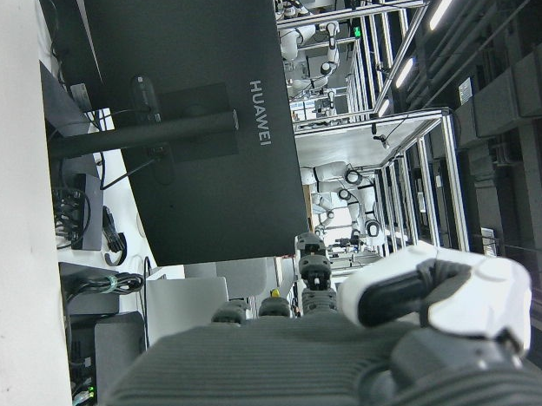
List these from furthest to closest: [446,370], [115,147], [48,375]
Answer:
[115,147]
[48,375]
[446,370]

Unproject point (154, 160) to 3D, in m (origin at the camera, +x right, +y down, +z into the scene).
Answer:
(-0.210, -0.076, 0.727)

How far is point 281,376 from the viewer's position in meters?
0.084

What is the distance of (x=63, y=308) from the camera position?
0.562 meters

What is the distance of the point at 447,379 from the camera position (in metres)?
0.067

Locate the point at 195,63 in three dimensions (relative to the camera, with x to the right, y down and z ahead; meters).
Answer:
(-0.124, -0.230, 0.667)

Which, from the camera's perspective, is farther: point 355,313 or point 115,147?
point 115,147

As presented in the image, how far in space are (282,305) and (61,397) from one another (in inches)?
17.90

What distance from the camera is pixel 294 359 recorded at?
89 mm

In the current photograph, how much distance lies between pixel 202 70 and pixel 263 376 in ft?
2.115

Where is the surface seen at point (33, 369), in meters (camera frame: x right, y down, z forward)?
(-0.277, 0.195, 0.468)

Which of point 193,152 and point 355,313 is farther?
point 193,152

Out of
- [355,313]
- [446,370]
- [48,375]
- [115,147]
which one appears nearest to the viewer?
[446,370]

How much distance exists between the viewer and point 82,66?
77.6cm

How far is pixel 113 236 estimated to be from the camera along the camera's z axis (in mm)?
803

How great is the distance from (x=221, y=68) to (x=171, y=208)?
0.268m

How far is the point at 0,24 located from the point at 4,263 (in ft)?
1.007

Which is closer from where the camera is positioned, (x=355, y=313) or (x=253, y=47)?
(x=355, y=313)

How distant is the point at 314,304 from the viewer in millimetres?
187

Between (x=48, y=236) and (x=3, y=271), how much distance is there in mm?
83

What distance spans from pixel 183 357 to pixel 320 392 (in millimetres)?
34

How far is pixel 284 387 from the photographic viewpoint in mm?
81

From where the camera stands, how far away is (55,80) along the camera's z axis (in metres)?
0.695
